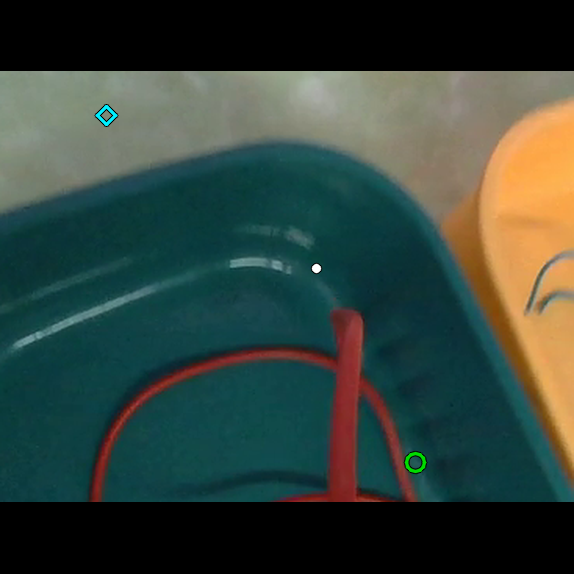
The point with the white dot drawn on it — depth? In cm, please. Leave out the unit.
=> 22.6
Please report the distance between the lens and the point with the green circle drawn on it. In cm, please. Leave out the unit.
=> 22.3
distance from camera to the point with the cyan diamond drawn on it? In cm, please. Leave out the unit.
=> 24.0
